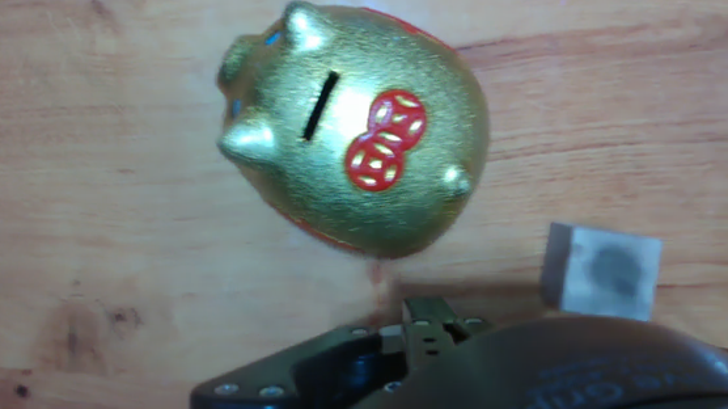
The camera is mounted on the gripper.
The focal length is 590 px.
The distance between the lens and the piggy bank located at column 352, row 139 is 283 mm.
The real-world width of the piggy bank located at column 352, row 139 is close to 154 mm.
